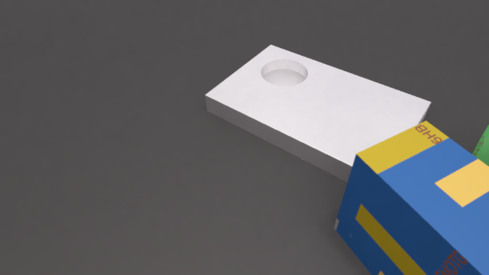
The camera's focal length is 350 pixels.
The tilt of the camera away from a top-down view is 45°.
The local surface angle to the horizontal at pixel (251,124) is 90°.
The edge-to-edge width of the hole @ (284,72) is 4.4 centimeters.
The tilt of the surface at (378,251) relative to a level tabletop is 90°.
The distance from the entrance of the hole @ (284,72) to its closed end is 1.1 centimeters.
